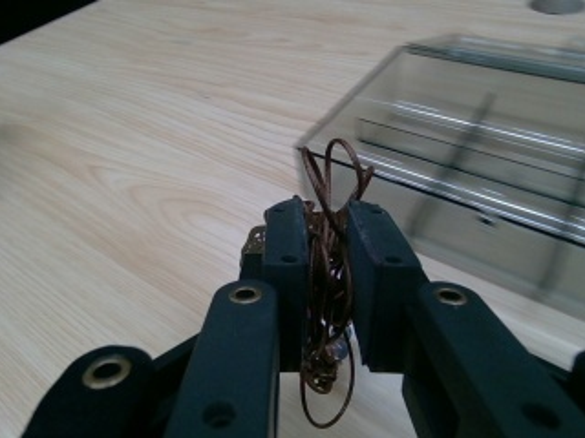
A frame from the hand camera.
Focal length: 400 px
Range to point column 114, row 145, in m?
The estimated depth of point column 114, row 145 from the camera is 0.302 metres.
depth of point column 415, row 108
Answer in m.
From the viewpoint of this photo, point column 415, row 108 is 0.284 metres away.
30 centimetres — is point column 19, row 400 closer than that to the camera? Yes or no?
Yes
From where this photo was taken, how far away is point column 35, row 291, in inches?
Seen from the camera, point column 35, row 291 lies at a depth of 8.4 inches.
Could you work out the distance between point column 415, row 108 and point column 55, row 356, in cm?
Between point column 415, row 108 and point column 55, row 356, the distance is 26.5 centimetres.
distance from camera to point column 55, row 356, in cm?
Point column 55, row 356 is at a depth of 18.4 centimetres.
